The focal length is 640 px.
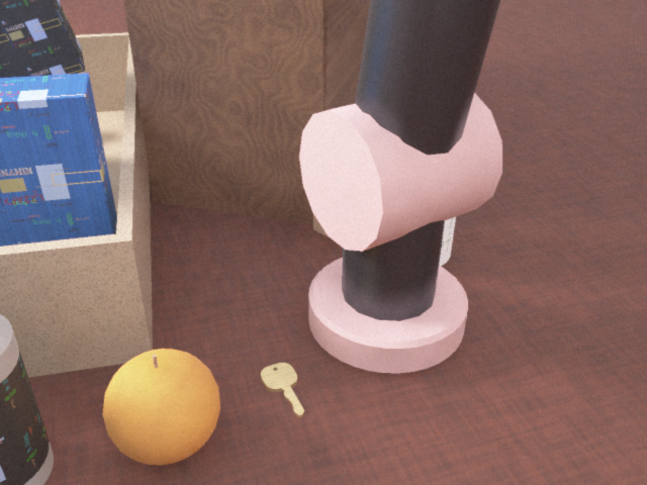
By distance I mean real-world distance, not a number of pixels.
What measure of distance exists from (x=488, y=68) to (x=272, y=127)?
69.9cm

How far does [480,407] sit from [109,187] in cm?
38.5

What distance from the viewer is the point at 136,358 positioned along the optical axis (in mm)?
447

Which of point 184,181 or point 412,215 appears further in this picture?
point 184,181

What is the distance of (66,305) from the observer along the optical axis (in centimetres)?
49.7

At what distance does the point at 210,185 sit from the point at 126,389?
35.8 cm

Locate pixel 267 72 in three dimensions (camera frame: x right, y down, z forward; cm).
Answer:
(-5.7, -17.3, 65.1)

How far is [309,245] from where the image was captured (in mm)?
698

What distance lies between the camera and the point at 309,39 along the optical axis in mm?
623

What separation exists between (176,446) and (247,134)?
37.1 cm

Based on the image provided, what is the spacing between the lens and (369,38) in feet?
1.402

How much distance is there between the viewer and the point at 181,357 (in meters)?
0.446

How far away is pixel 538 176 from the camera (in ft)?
2.775

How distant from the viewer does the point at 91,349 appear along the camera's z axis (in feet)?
1.720

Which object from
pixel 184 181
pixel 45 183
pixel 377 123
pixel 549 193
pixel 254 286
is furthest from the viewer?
pixel 549 193

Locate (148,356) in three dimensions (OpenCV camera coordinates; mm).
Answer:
(-122, 79, 444)

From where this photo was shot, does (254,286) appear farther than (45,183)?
Yes

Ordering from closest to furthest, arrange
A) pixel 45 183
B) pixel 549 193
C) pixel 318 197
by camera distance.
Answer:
pixel 318 197, pixel 45 183, pixel 549 193

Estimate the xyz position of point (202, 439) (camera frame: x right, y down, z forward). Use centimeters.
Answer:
(-8.2, 13.4, 43.6)

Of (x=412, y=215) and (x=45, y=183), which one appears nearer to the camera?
(x=412, y=215)

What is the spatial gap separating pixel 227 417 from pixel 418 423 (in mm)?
146

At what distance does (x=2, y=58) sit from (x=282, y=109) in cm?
32.0

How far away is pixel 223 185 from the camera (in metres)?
0.736
